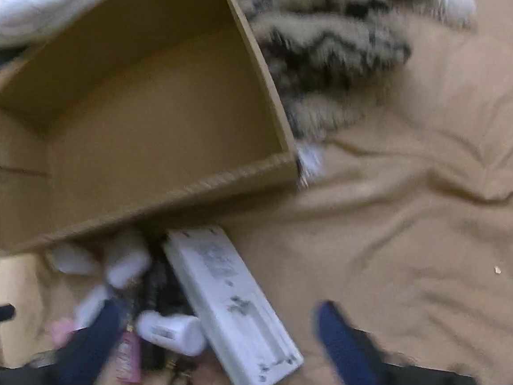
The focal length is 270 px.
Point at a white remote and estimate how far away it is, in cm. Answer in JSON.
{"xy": [232, 309], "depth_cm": 16.3}
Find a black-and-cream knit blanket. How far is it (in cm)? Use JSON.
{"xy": [334, 11], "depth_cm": 16.8}
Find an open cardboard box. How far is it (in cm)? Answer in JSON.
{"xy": [178, 193], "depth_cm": 13.1}
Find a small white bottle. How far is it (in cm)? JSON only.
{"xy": [169, 331], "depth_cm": 16.9}
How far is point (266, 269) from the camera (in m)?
0.196
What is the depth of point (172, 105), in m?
0.240
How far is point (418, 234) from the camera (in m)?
0.158
